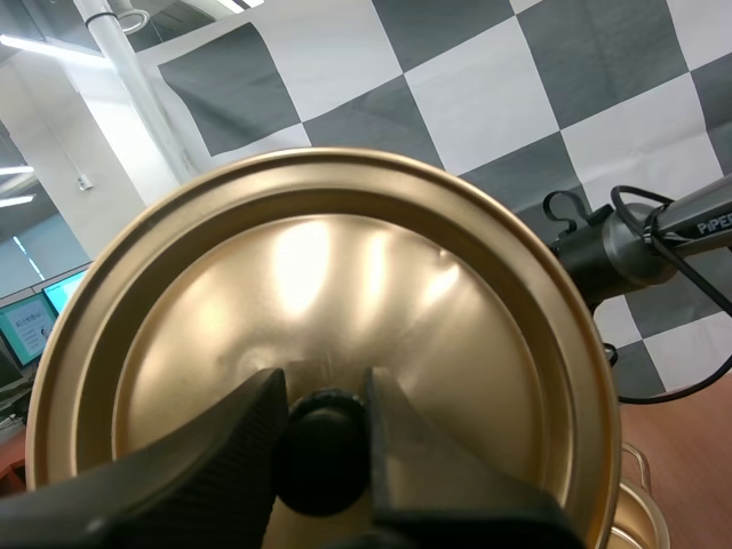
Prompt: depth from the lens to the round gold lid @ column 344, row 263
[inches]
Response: 5.8 in

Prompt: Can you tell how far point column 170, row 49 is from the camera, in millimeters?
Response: 639 mm

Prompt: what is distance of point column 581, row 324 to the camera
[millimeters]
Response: 138 mm

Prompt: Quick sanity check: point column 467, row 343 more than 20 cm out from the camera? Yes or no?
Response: no

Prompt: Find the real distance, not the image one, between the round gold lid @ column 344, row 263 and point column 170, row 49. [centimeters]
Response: 65.2 cm

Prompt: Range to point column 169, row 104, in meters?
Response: 0.651 m

